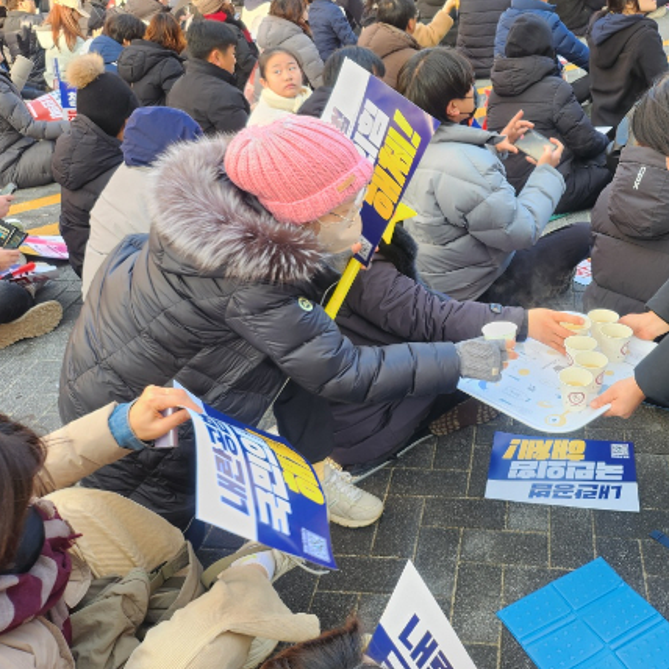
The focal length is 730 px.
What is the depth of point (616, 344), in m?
2.809
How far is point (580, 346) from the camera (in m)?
2.742
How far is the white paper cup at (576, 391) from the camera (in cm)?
263.3
